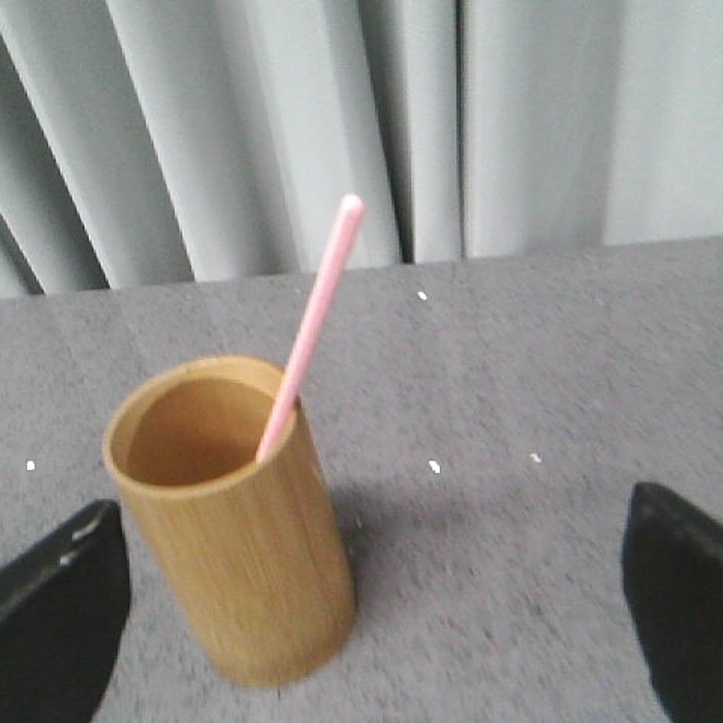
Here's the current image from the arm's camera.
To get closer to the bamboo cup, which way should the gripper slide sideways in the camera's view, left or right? left
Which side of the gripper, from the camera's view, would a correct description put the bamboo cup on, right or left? left
